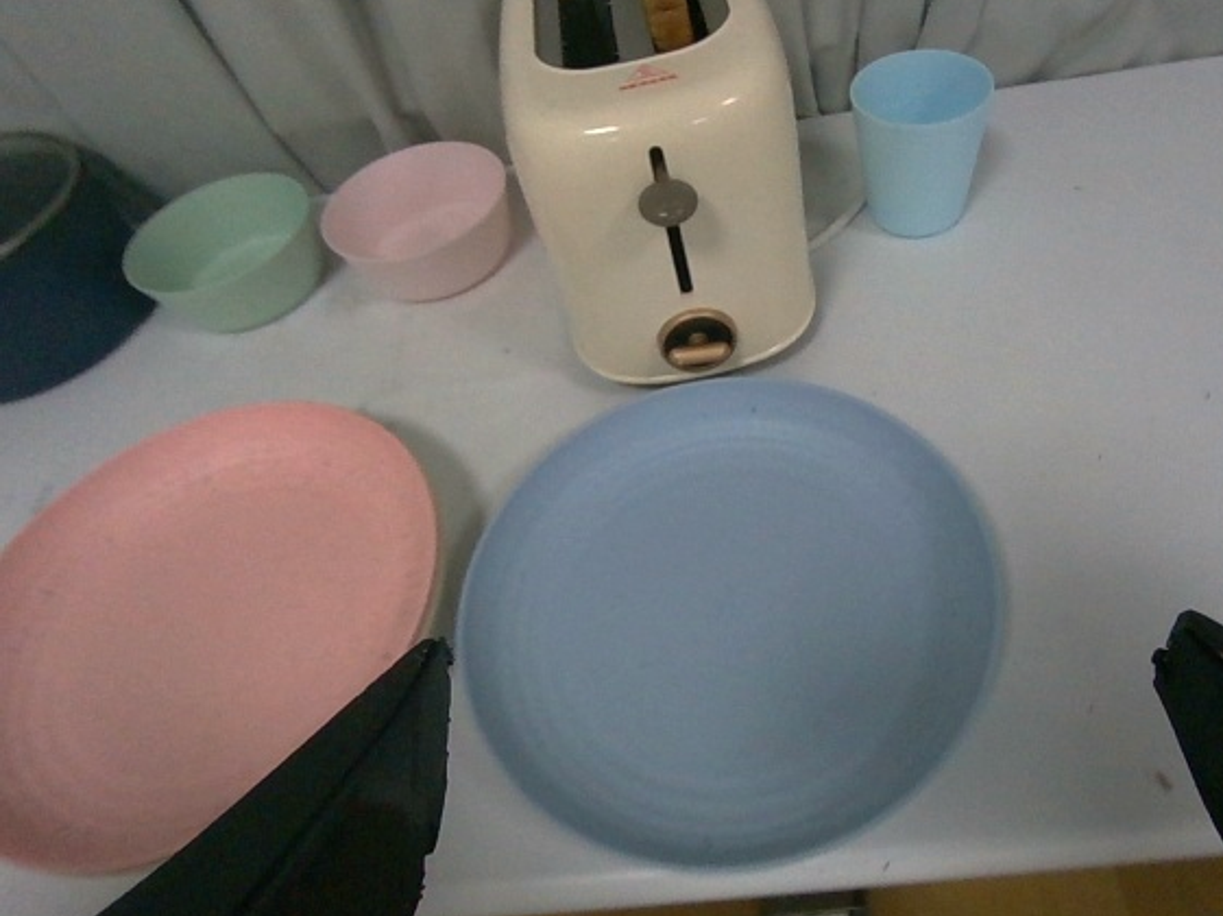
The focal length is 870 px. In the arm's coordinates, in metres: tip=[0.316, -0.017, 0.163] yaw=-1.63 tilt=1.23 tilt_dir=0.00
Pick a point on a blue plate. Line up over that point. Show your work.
Blue plate: at (731, 611)
Spot straight below the gripper: below the picture
Error right in the picture ≈ -0.030 m
Error up in the picture ≈ 0.141 m
Picture right, in the arm's axes = (cos(yaw), sin(yaw)) = (cos(-1.63), sin(-1.63)) = (-0.059, -0.998)
Picture up, in the arm's axes = (-sin(yaw), cos(yaw)) = (0.998, -0.059)
Move = error right × picture right + error up × picture up = -0.030 × (-0.059, -0.998) + 0.141 × (0.998, -0.059) = (0.142, 0.022) m
Target = tip + move = (0.316, -0.017) + (0.142, 0.022) = (0.458, 0.005) m
Distance to move = √(0.142² + 0.022²) = 0.144 m
Lined up to begin with (within 0.02 m)? 0.144 ≥ 0.02, so no
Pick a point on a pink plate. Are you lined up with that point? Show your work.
Pink plate: at (206, 611)
Spot straight below the gripper: below the picture
Error right in the picture ≈ -0.285 m
Error up in the picture ≈ 0.157 m
Picture right, in the arm's axes = (cos(yaw), sin(yaw)) = (cos(-1.63), sin(-1.63)) = (-0.059, -0.998)
Picture up, in the arm's axes = (-sin(yaw), cos(yaw)) = (0.998, -0.059)
Move = error right × picture right + error up × picture up = -0.285 × (-0.059, -0.998) + 0.157 × (0.998, -0.059) = (0.174, 0.275) m
Target = tip + move = (0.316, -0.017) + (0.174, 0.275) = (0.490, 0.258) m
Distance to move = √(0.174² + 0.275²) = 0.325 m
Lined up (within 0.02 m)? 0.325 ≥ 0.02, so no
